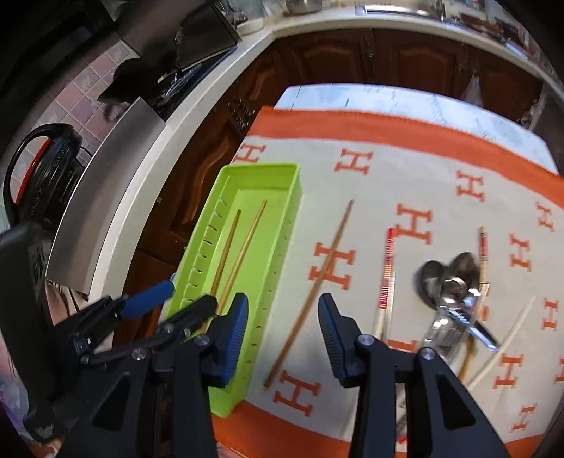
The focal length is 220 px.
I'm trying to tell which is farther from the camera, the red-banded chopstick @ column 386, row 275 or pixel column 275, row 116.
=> pixel column 275, row 116
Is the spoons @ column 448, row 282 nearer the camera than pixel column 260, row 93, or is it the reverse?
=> spoons @ column 448, row 282
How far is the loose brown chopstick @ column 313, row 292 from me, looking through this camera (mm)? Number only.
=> 228
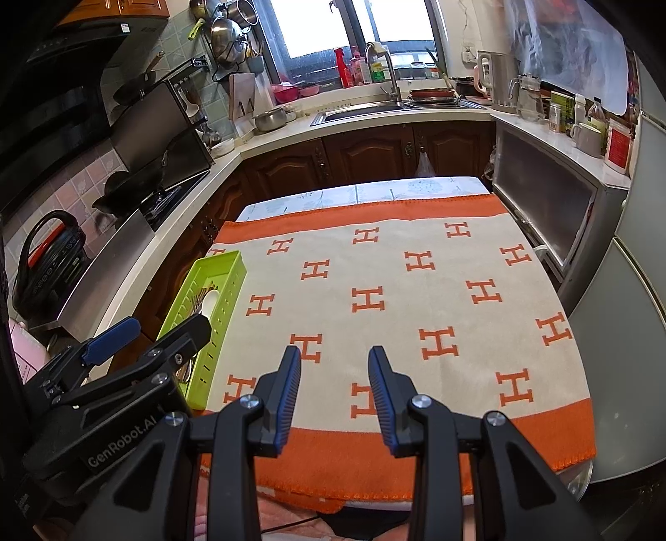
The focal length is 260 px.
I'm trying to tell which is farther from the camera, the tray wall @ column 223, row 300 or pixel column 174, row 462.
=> tray wall @ column 223, row 300
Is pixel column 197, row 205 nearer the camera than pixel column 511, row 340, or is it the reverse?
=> pixel column 511, row 340
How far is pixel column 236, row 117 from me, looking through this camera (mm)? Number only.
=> 921
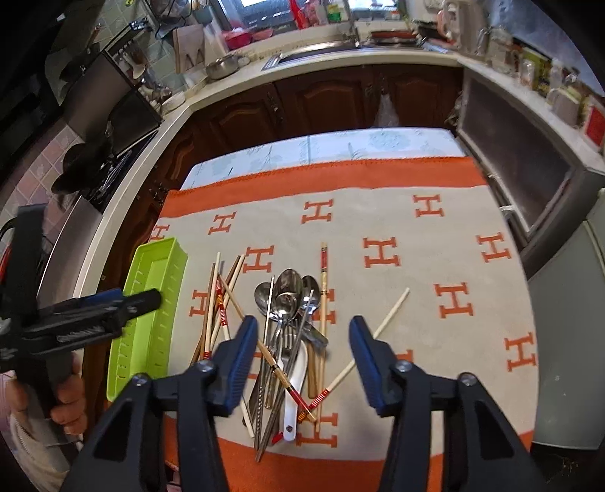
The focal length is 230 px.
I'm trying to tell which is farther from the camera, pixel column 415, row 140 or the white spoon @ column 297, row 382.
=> pixel column 415, row 140
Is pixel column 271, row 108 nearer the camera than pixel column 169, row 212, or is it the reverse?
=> pixel column 169, row 212
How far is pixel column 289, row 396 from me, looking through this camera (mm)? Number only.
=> 217
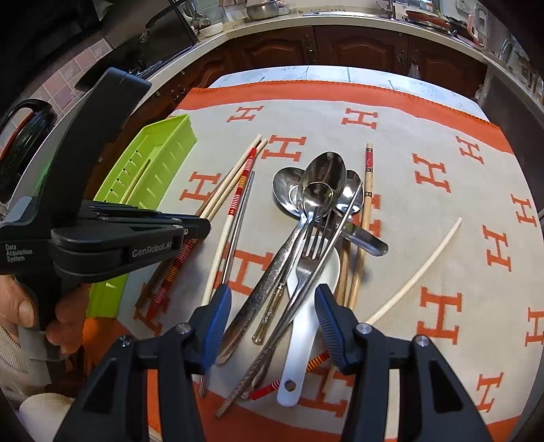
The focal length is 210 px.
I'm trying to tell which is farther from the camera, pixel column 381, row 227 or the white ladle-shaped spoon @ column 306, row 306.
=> pixel column 381, row 227
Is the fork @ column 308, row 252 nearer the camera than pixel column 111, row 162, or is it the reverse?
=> fork @ column 308, row 252
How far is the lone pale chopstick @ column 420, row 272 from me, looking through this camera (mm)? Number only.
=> 136
